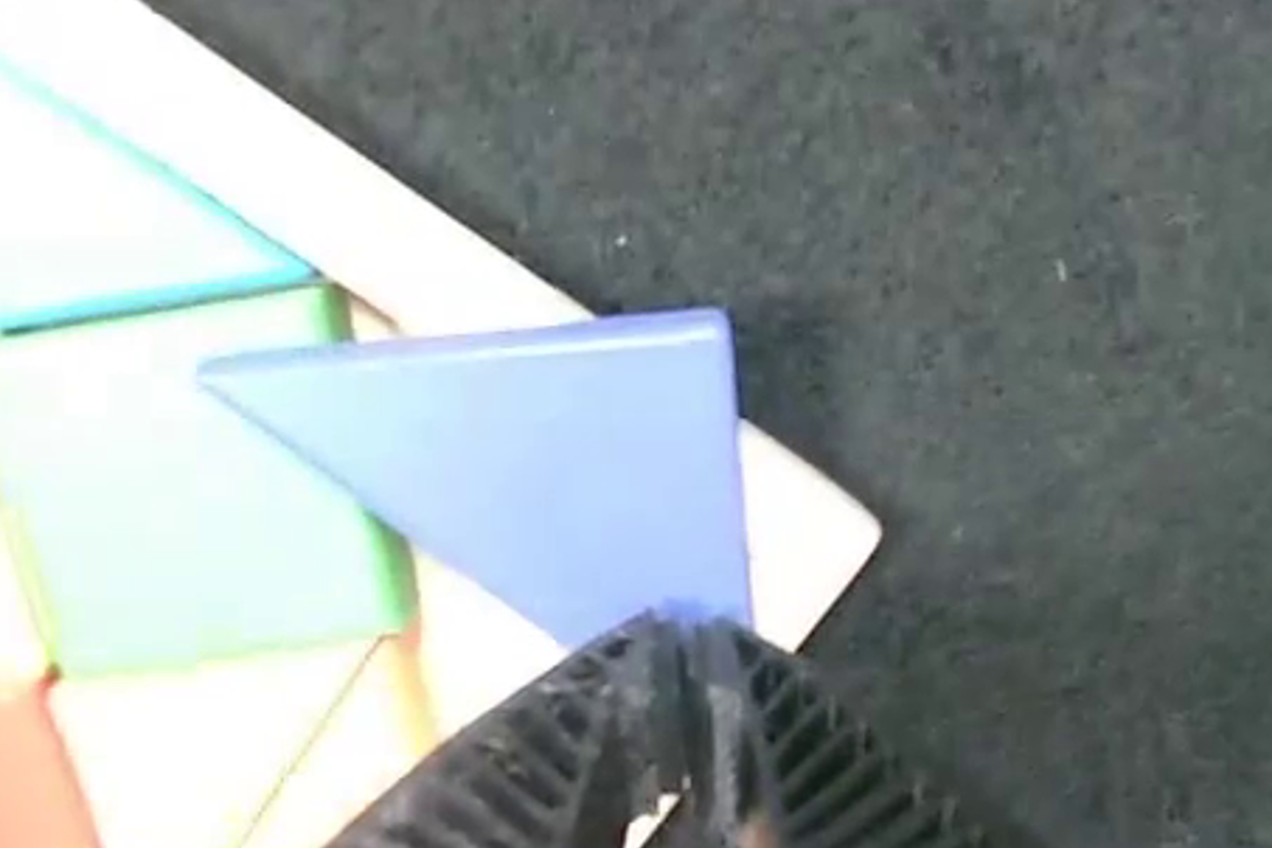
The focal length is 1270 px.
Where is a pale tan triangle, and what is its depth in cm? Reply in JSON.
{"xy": [178, 753], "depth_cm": 14.4}
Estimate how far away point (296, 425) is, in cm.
12.8
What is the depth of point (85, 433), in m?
0.129
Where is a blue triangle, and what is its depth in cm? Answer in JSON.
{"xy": [46, 226], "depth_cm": 12.3}
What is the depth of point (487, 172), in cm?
12.4
